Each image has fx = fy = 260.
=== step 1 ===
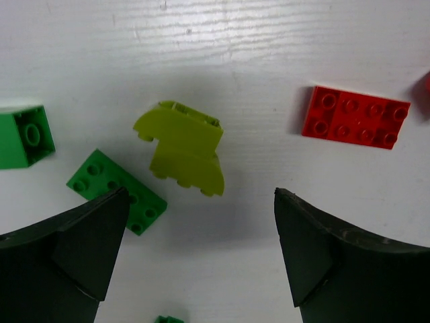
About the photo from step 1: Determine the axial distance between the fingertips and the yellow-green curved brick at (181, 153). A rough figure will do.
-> 2 centimeters
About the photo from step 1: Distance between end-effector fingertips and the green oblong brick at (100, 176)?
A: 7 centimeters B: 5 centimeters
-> A
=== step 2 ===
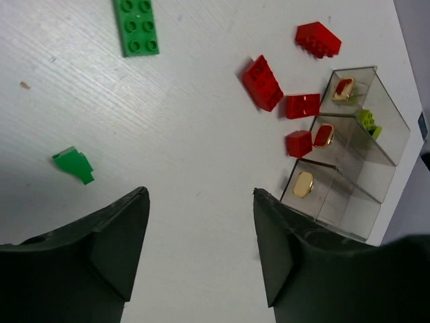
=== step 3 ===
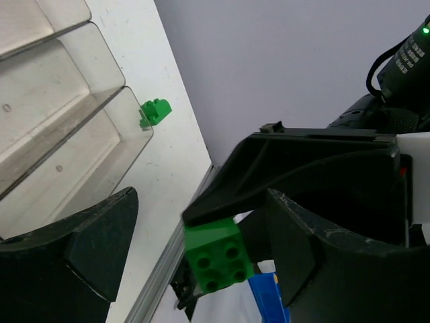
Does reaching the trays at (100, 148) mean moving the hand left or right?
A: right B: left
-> B
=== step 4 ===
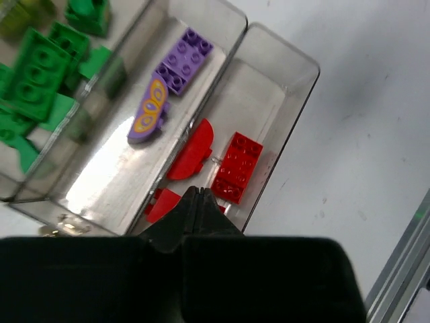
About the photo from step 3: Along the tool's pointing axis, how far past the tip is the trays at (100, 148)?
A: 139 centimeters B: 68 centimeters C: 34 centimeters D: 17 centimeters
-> D
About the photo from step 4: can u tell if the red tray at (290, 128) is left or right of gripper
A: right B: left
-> A
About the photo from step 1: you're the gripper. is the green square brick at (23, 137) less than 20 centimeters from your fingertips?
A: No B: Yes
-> B
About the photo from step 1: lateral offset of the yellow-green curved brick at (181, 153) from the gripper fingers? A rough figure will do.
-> left by 1 centimeter
